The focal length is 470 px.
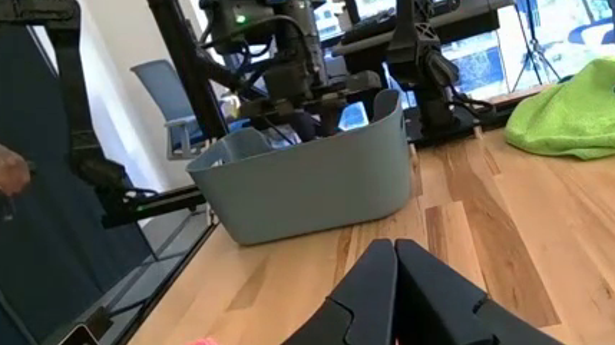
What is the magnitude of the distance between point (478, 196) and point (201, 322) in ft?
1.091

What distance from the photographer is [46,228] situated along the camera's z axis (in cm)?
255.7

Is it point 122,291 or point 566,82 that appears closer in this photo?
point 566,82

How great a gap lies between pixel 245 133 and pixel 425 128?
0.936ft

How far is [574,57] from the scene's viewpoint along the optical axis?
3.192 m

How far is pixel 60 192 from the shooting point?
2687mm

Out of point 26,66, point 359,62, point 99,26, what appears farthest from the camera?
point 99,26

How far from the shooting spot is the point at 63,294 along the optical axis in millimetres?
2567

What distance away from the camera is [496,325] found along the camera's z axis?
2.48 inches

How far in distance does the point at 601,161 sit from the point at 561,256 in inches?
7.64

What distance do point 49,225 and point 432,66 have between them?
2.472 meters

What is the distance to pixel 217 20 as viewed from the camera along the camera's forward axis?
548 mm

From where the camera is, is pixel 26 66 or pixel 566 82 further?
pixel 26 66

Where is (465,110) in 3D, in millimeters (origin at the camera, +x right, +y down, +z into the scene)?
(268, -104, 766)

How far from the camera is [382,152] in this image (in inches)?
20.20

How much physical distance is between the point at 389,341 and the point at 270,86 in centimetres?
50.6

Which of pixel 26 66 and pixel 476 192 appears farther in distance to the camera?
pixel 26 66

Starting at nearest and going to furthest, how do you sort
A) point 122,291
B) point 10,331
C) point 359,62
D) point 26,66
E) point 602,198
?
point 602,198, point 359,62, point 10,331, point 26,66, point 122,291

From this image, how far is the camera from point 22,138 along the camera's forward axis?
2.524m

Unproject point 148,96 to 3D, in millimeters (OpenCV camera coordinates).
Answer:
(-1168, -563, 3598)

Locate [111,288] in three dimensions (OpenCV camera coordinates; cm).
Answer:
(-115.6, 69.2, 287.7)

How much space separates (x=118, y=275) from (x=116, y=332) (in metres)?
2.667

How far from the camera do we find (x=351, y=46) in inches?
46.83
